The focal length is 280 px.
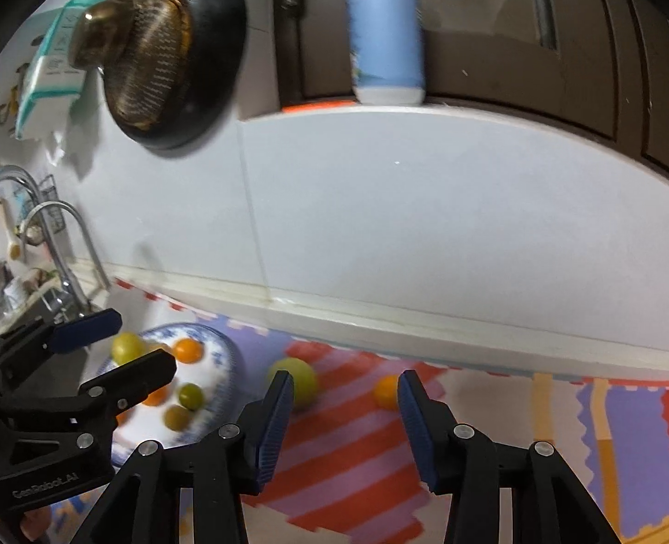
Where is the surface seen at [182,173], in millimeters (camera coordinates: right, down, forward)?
(-176, -117, 282)

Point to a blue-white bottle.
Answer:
(385, 43)

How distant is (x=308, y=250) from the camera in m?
0.278

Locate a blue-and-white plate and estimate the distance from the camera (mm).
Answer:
(223, 366), 285 mm

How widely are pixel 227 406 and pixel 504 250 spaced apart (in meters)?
0.289

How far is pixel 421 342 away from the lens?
0.268 meters

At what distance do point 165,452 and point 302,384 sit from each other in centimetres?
18.1

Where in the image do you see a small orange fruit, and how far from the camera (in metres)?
[385, 391], 0.232 metres

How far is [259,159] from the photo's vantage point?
9.60 inches

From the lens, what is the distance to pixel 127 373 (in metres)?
0.093

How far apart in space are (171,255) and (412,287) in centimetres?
32.8

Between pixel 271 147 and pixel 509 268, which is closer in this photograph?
pixel 509 268

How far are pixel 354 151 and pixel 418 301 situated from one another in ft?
0.491

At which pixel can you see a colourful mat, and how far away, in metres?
[341,468], 0.193 metres

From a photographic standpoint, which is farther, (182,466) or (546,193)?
(546,193)

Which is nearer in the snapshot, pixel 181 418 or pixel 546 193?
pixel 546 193

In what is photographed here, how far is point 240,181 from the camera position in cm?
26.3

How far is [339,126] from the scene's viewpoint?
0.205 meters

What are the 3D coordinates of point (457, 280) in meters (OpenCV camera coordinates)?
(0.110, 0.006, 0.238)

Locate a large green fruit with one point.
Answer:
(299, 379)

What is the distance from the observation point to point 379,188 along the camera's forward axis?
22.2 centimetres

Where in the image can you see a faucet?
(53, 249)

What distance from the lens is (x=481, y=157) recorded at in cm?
17.9
